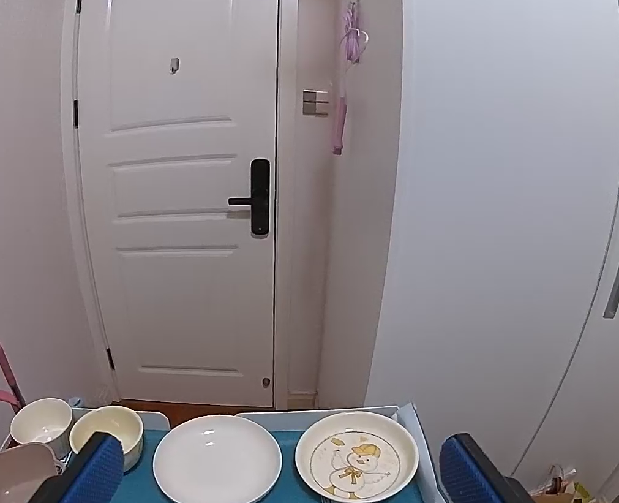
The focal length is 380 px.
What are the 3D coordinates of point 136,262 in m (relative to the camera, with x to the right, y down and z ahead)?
(-0.686, 0.023, 1.394)

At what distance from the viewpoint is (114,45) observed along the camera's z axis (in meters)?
1.11

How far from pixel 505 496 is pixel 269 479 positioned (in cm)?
45.8

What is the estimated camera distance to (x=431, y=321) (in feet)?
2.27

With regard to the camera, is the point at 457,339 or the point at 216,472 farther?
the point at 457,339

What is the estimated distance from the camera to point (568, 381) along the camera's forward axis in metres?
0.76

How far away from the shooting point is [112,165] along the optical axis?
127.0cm

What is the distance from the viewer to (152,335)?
149.0 cm

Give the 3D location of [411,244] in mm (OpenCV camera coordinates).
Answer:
(178, -17, 644)

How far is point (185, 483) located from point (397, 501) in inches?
11.85

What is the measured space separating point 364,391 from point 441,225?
38.0cm

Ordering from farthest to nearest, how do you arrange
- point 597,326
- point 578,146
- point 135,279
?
point 135,279 > point 597,326 > point 578,146

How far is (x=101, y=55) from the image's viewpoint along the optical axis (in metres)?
1.12

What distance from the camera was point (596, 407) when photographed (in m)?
0.80

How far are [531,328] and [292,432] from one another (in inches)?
21.89

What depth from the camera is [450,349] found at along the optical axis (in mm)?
717

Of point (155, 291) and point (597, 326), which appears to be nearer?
point (597, 326)

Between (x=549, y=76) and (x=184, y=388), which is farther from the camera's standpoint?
(x=184, y=388)

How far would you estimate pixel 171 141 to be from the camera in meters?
1.27

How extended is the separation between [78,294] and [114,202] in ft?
1.44

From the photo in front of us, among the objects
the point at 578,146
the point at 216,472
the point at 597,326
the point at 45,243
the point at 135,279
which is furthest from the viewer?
the point at 135,279

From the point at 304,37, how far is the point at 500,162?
35.53 inches

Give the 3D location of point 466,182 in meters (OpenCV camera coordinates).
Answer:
(0.270, -0.129, 0.610)
